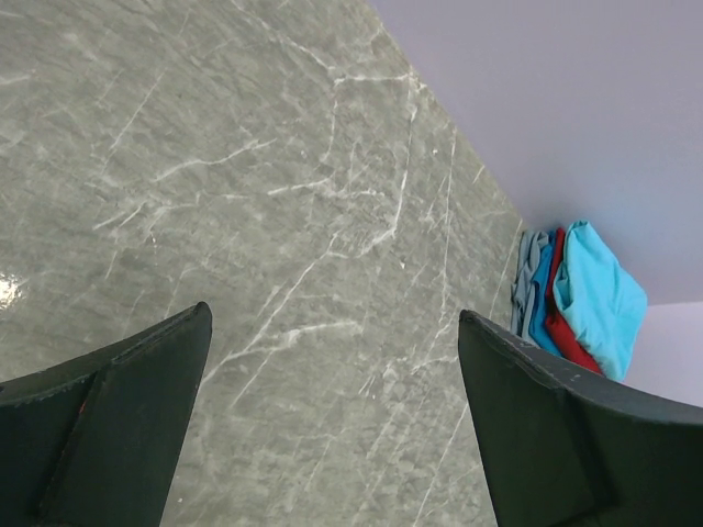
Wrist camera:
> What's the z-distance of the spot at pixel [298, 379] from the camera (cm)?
37.9
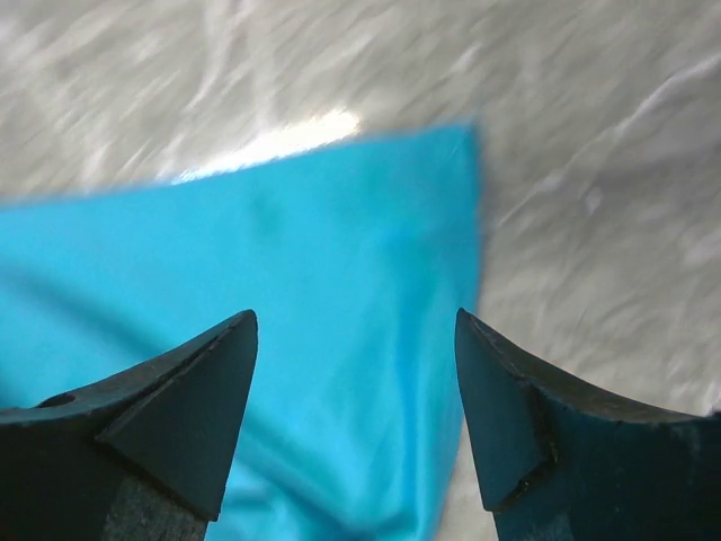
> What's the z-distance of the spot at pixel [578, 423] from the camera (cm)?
6.1
